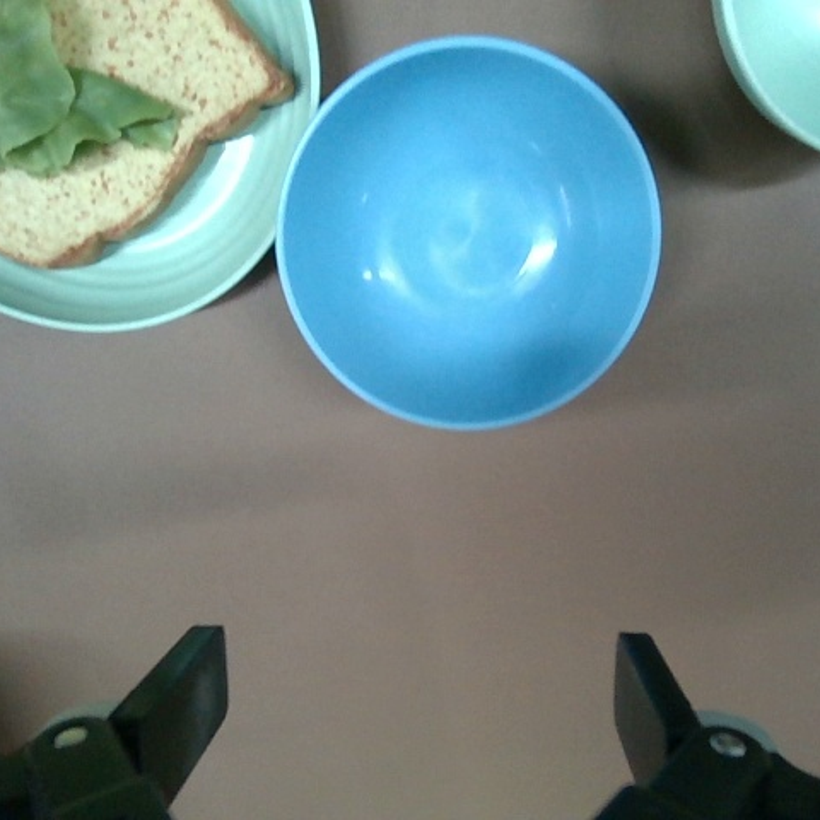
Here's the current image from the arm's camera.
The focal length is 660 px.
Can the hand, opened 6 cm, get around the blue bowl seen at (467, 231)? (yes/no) no
